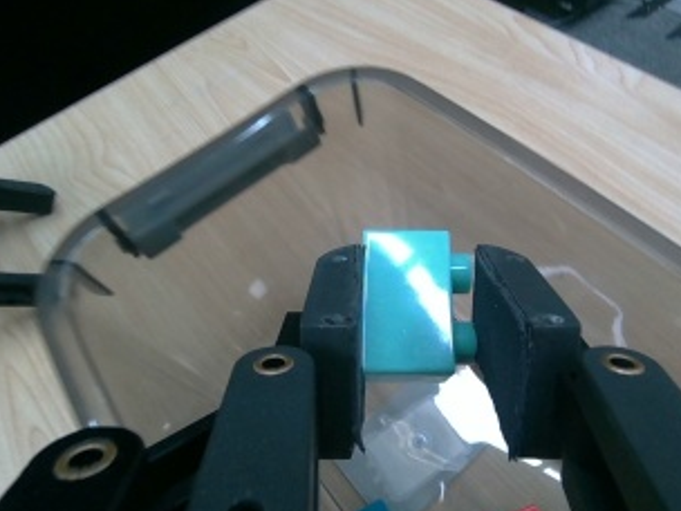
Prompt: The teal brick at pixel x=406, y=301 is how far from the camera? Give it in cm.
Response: 10.1 cm.

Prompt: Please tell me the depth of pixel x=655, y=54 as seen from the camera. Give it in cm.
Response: 122.5 cm.

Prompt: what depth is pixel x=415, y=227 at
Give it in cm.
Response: 25.4 cm.

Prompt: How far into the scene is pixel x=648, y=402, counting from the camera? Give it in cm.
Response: 5.8 cm.

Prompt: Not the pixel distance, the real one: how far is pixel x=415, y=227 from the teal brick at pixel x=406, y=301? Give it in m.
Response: 0.157 m.

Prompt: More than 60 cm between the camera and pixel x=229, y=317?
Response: No.

